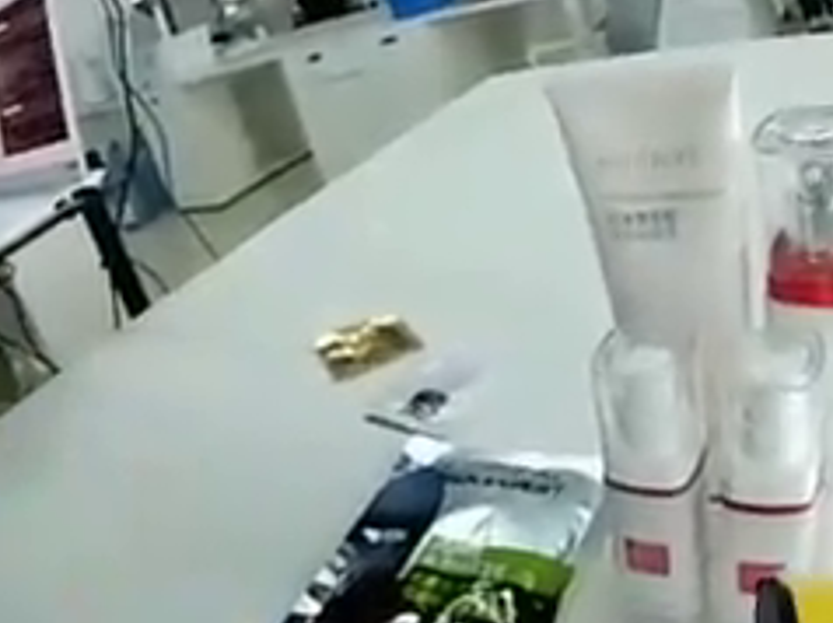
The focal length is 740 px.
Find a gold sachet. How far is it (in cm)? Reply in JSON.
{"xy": [369, 351], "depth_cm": 50.6}
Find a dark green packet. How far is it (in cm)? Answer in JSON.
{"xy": [435, 603], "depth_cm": 27.7}
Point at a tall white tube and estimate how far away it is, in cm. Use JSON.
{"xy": [656, 218], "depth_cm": 20.9}
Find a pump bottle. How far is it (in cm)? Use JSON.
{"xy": [827, 278], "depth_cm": 17.4}
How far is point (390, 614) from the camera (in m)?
0.280
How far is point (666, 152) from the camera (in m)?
0.199
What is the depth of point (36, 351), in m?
2.174
